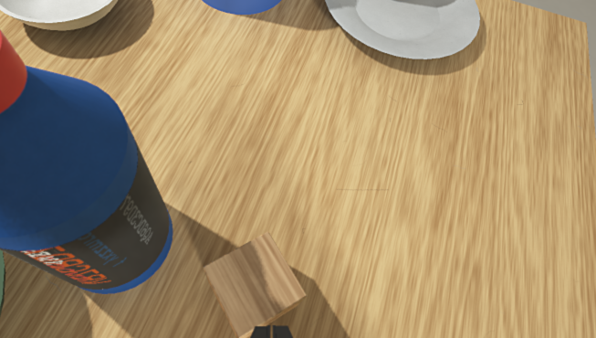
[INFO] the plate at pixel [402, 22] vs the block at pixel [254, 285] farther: plate
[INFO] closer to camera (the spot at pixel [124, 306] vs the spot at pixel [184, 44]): spot at pixel [124, 306]
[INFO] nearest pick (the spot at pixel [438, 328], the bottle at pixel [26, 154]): bottle at pixel [26, 154]
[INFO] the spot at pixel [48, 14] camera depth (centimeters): 29.5
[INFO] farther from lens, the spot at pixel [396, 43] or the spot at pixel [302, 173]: spot at pixel [396, 43]
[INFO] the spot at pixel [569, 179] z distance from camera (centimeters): 29.4
